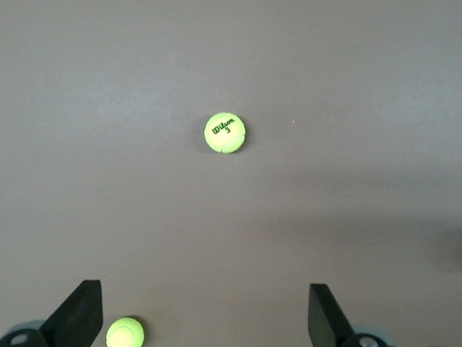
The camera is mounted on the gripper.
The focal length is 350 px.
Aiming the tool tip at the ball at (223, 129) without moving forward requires 0.3 centimetres right and 9.2 centimetres up.
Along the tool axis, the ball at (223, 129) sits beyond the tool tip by 42.2 centimetres.
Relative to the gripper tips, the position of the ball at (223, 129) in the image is higher.
